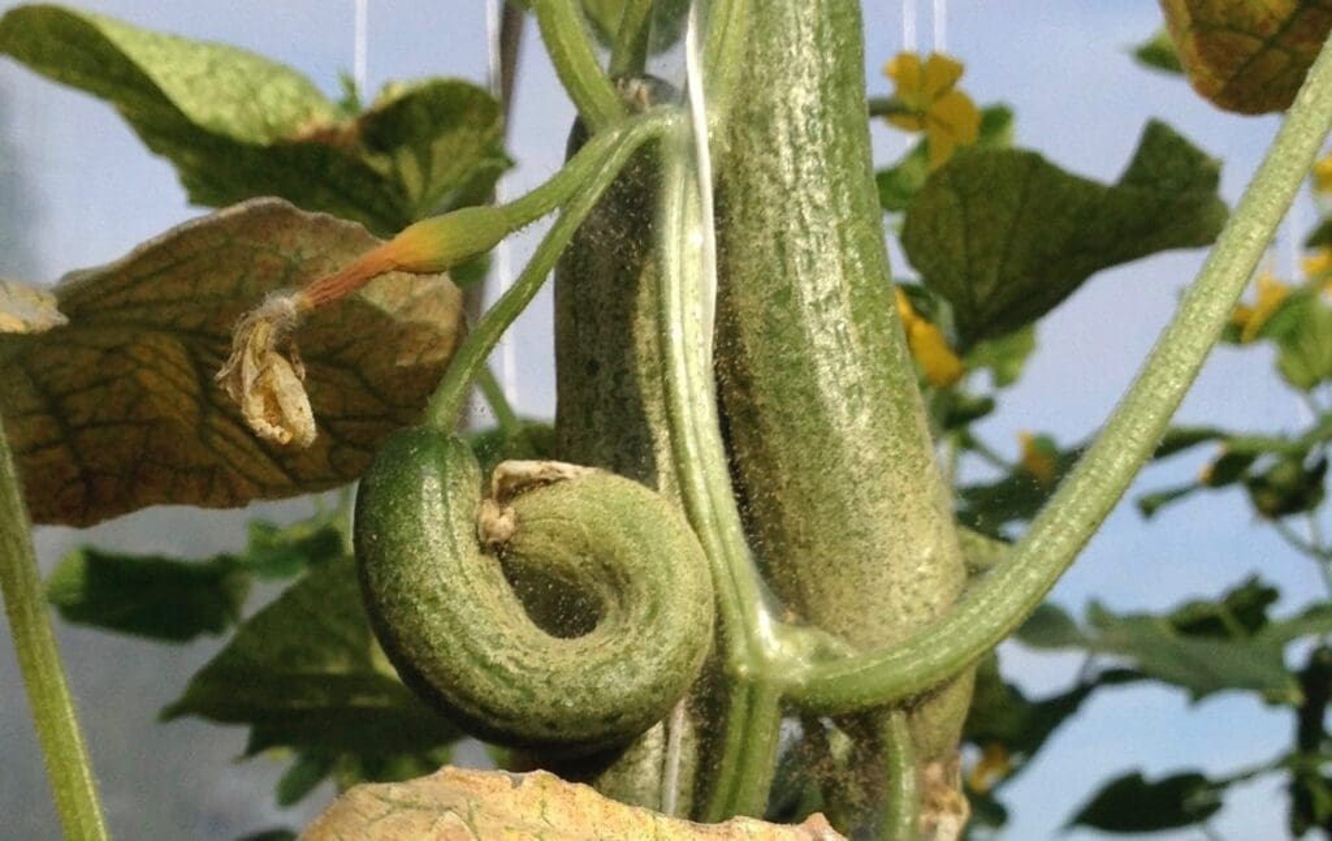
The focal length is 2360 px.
Check whether the width of the thick green stem at (713,500) is under 3 cm. Reply YES or NO.

YES

open gripper how much for the shriveled flower petal at (269,375)?

2.0 cm

